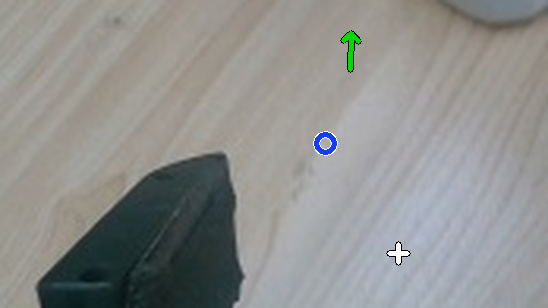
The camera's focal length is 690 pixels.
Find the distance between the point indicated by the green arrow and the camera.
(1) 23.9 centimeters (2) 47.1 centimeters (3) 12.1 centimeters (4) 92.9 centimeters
(1)
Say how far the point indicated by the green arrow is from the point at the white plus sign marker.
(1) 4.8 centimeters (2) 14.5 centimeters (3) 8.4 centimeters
(3)
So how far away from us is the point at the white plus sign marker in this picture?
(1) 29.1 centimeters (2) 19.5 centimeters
(2)
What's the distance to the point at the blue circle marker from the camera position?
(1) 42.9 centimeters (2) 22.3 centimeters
(2)
